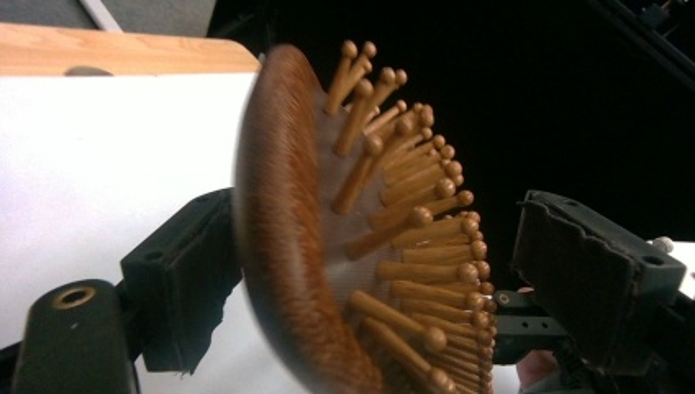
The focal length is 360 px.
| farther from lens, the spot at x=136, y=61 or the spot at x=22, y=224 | The spot at x=136, y=61. |
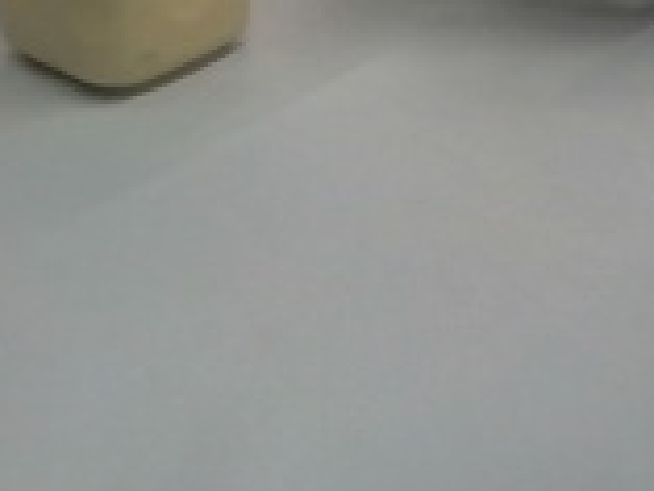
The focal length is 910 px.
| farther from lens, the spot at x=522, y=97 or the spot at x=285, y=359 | The spot at x=522, y=97. |
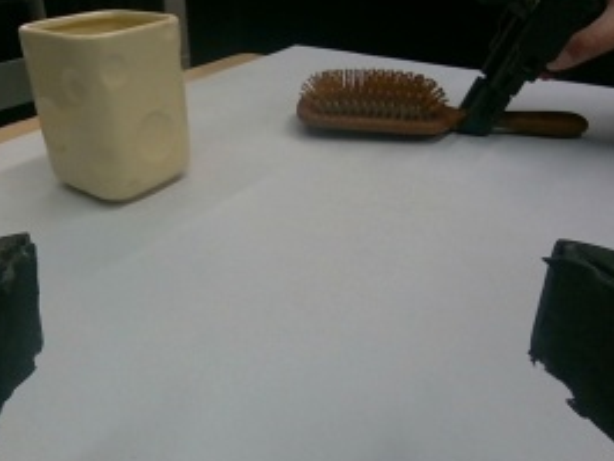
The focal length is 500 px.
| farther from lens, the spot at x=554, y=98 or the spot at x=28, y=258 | The spot at x=554, y=98. |
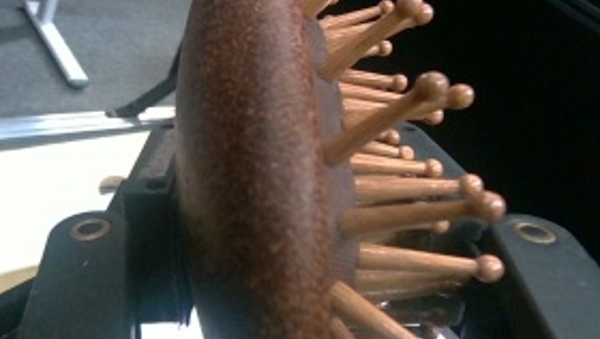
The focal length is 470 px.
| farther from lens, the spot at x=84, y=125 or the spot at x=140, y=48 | The spot at x=140, y=48. |
